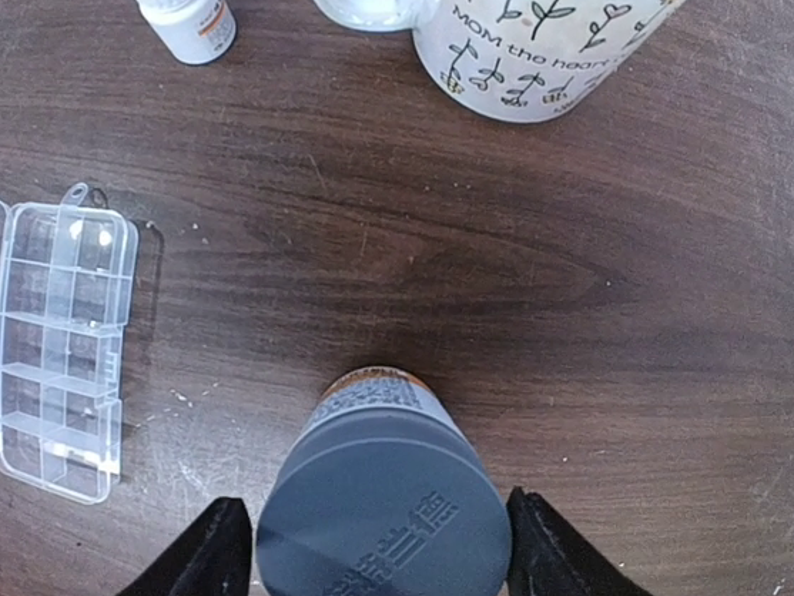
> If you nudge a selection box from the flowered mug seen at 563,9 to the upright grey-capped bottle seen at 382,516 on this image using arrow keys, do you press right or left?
left
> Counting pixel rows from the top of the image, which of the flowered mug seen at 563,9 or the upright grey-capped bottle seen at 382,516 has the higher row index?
the upright grey-capped bottle
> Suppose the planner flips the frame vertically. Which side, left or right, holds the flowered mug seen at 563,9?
right
